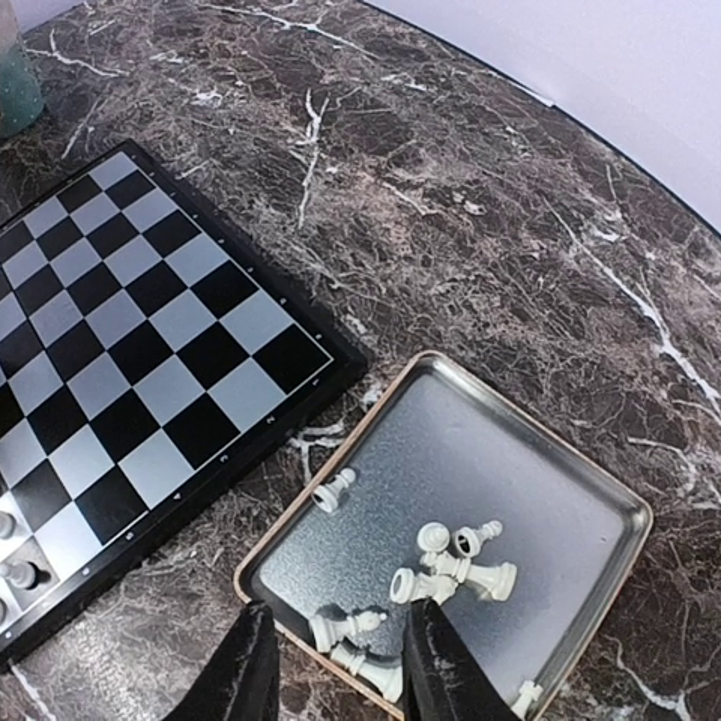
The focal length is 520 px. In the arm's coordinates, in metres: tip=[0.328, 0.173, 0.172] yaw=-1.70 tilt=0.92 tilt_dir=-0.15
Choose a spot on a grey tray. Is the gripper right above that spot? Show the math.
Grey tray: at (445, 451)
Where the gripper would land: (335, 613)
Offset right in the image ≈ 0.059 m
Offset up in the image ≈ 0.085 m
Image right, in the arm's axes = (cos(yaw), sin(yaw)) = (cos(-1.70), sin(-1.70)) = (-0.129, -0.992)
Image up, in the arm's axes = (-sin(yaw), cos(yaw)) = (0.992, -0.129)
Move = offset right × image right + offset up × image up = 0.059 × (-0.129, -0.992) + 0.085 × (0.992, -0.129) = (0.077, -0.069) m
Goal = tip + move = (0.328, 0.173) + (0.077, -0.069) = (0.405, 0.104) m
Distance to move = √(0.077² + (-0.069)²) = 0.103 m
Lined up (within 0.02 m)? 0.103 ≥ 0.02, so no
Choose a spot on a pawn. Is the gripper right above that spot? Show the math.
Pawn: at (328, 631)
Where the gripper would land: (335, 613)
Offset right in the image ≈ -0.004 m
Offset up in the image ≈ -0.009 m
Image right, in the arm's axes = (cos(yaw), sin(yaw)) = (cos(-1.70), sin(-1.70)) = (-0.129, -0.992)
Image up, in the arm's axes = (-sin(yaw), cos(yaw)) = (0.992, -0.129)
Move = offset right × image right + offset up × image up = -0.004 × (-0.129, -0.992) + (-0.009) × (0.992, -0.129) = (-0.008, 0.005) m
Goal = tip + move = (0.328, 0.173) + (-0.008, 0.005) = (0.320, 0.178) m
Distance to move = √((-0.008)² + 0.005²) = 0.009 m
Lined up (within 0.02 m)? 0.009 < 0.02, so yes
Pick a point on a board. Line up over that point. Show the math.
Board: at (137, 361)
Where the gripper would land: (335, 613)
Offset right in the image ≈ -0.115 m
Offset up in the image ≈ 0.132 m
Image right, in the arm's axes = (cos(yaw), sin(yaw)) = (cos(-1.70), sin(-1.70)) = (-0.129, -0.992)
Image up, in the arm's axes = (-sin(yaw), cos(yaw)) = (0.992, -0.129)
Move = offset right × image right + offset up × image up = -0.115 × (-0.129, -0.992) + 0.132 × (0.992, -0.129) = (0.146, 0.097) m
Goal = tip + move = (0.328, 0.173) + (0.146, 0.097) = (0.474, 0.270) m
Distance to move = √(0.146² + 0.097²) = 0.175 m
Already lined up (within 0.02 m)? 0.175 ≥ 0.02, so no
